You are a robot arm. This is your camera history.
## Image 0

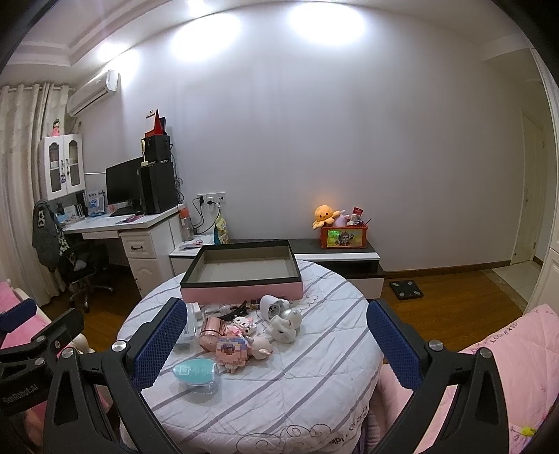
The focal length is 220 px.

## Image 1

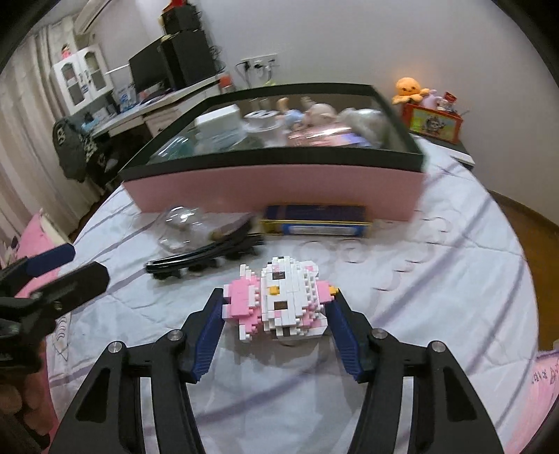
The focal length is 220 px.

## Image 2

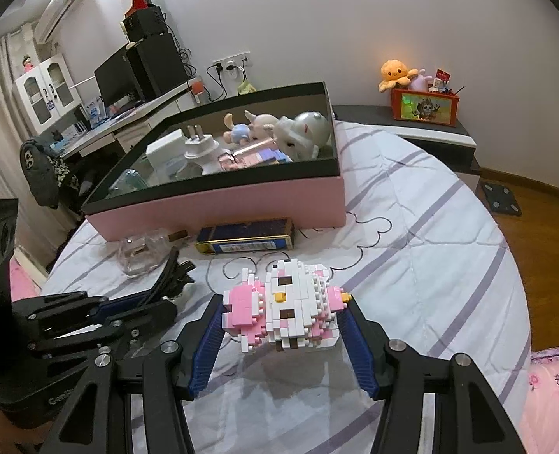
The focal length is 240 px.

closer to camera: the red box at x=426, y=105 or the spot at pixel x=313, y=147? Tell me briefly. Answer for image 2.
That would be the spot at pixel x=313, y=147.
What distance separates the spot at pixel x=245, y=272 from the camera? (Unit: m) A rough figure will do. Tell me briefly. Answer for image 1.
Somewhere near 0.1m.
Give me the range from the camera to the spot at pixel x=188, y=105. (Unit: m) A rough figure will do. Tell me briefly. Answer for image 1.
It's roughly 0.9m from the lens.
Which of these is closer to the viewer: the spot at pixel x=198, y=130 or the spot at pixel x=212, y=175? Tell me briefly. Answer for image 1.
The spot at pixel x=212, y=175.
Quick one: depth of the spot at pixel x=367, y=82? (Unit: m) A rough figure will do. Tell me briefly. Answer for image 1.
Its depth is about 0.9m.
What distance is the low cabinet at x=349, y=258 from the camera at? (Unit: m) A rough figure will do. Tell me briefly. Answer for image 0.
The camera is 1.3m from the low cabinet at x=349, y=258.
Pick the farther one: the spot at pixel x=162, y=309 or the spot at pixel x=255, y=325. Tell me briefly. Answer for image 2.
The spot at pixel x=162, y=309 is further away.
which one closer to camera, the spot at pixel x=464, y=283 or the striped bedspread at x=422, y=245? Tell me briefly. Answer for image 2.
The spot at pixel x=464, y=283, I think.
